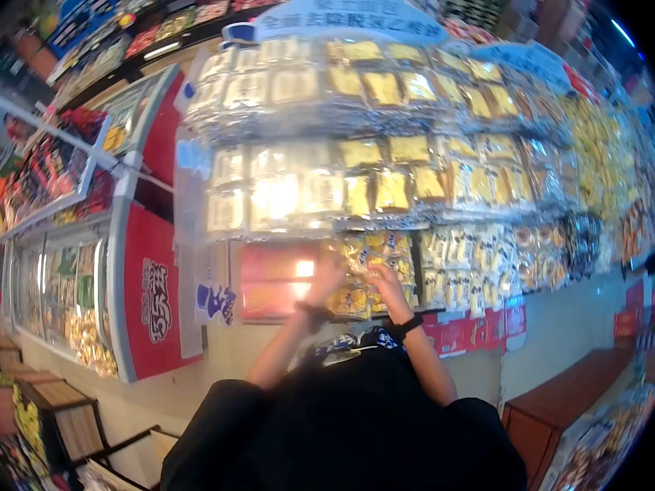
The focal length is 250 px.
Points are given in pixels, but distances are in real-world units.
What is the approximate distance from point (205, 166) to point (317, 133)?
1.000 feet

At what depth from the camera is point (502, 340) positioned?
1373 mm

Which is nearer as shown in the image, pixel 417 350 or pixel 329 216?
pixel 417 350

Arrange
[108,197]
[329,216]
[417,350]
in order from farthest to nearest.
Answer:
1. [108,197]
2. [329,216]
3. [417,350]

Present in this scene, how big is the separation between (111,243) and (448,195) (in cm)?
122.3

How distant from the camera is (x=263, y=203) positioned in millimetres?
591

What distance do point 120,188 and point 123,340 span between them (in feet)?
2.11

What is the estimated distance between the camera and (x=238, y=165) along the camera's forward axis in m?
0.60

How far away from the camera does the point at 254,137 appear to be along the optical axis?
571 millimetres

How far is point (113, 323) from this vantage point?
0.67 metres

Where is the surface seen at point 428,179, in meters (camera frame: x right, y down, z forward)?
(0.267, -0.172, 0.609)

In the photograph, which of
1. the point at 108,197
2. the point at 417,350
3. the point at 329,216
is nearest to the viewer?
the point at 417,350

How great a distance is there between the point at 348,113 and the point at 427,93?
0.20 meters

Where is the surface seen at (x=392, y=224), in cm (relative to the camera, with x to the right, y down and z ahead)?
(16.6, -5.4, 62.7)

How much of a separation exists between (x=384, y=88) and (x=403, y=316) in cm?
51.7

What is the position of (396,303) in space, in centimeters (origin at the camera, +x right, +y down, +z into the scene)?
(14.6, 12.1, 50.5)

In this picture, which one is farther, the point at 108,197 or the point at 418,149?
the point at 108,197

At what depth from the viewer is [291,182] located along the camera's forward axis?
0.58 metres

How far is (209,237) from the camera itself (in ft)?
1.87

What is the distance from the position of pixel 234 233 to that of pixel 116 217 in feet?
2.29

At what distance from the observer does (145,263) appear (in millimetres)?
931

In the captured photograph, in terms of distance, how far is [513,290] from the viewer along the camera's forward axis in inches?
22.76

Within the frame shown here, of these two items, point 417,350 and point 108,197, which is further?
point 108,197
